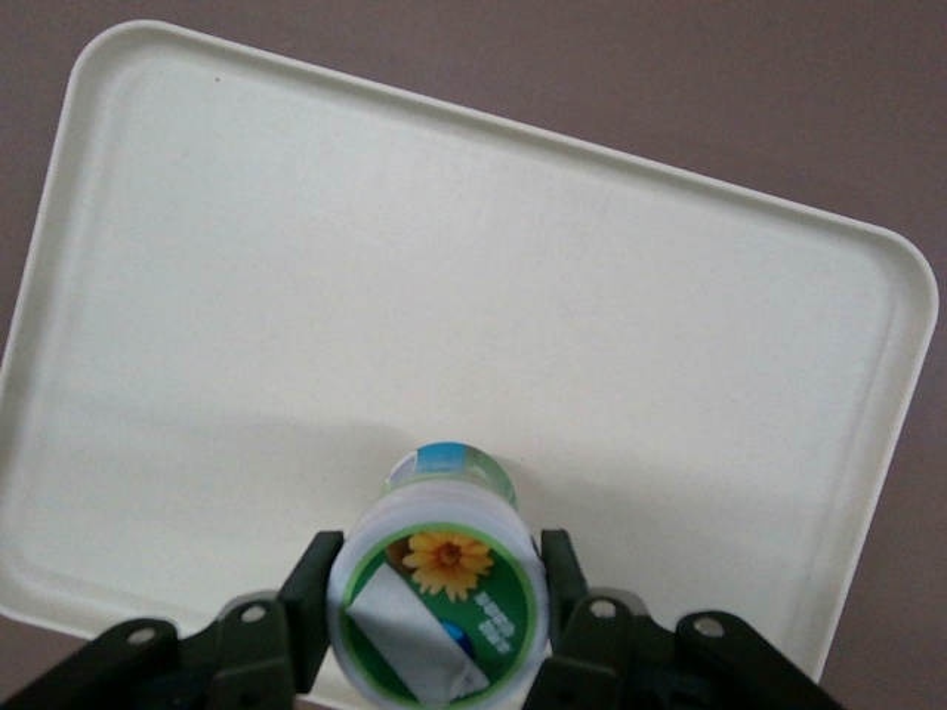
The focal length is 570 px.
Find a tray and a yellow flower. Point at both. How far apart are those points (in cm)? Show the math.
Tray: pixel (304, 272), depth ≈ 25.6 cm
Yellow flower: pixel (446, 561), depth ≈ 13.2 cm
Gap in the image plane ≈ 11.1 cm
Depth gap = 25.6 − 13.2 = 12.4 cm
Distance = √(gap in the image plane² + depth gap²) = √(11.1² + 12.4²) = 16.6 cm
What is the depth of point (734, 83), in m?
0.253
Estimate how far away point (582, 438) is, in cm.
25.9
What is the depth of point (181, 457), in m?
0.260
